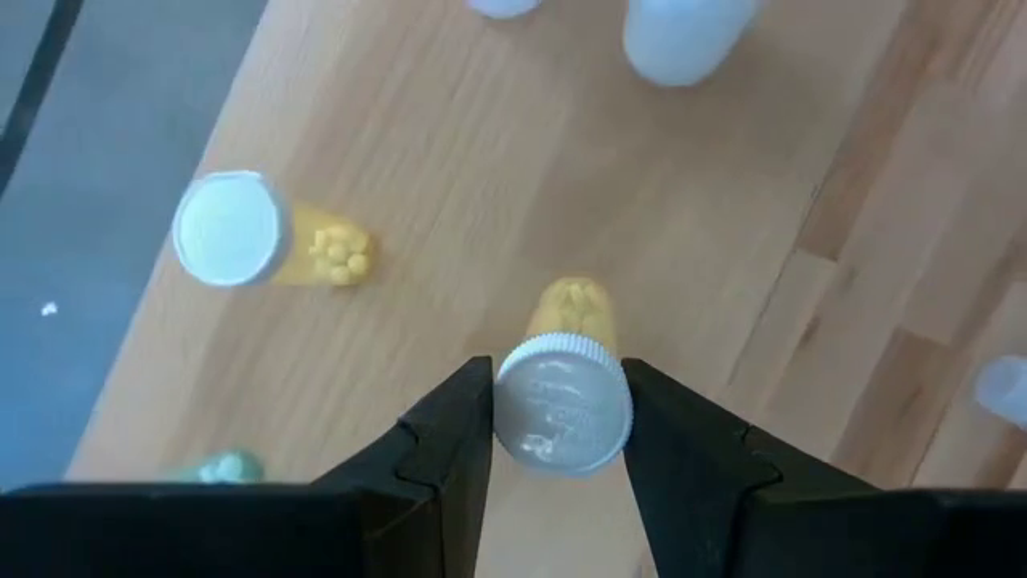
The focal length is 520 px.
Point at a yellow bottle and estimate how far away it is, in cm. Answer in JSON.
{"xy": [251, 238], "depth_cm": 11.7}
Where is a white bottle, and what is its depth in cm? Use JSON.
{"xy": [682, 32], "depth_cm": 13.8}
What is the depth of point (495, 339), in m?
0.17
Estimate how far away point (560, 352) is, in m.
0.09
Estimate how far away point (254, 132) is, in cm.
18.2
